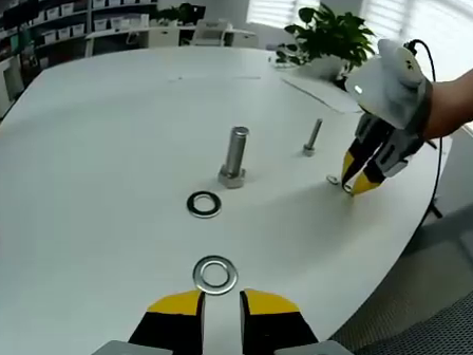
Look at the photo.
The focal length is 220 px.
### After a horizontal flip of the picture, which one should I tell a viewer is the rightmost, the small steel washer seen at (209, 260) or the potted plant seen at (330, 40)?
the small steel washer

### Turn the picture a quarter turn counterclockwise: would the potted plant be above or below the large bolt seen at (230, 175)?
above

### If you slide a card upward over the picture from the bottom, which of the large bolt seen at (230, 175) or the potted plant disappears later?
the potted plant

